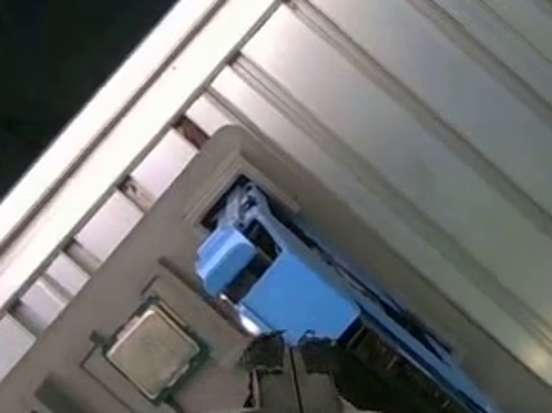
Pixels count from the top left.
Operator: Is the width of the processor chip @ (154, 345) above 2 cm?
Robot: yes
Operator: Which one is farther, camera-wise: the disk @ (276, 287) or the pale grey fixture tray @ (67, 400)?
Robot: I'd go with the pale grey fixture tray.
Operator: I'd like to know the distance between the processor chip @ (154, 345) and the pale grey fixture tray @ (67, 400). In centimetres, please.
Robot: About 4.8 cm.
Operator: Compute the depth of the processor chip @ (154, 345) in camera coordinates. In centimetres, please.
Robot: Approximately 33.6 cm.
